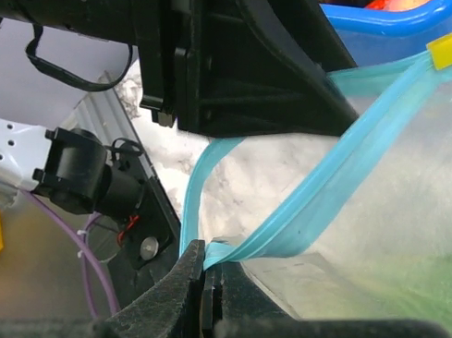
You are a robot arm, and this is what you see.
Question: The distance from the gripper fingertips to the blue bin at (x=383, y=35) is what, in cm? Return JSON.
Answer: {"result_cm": 21.0}

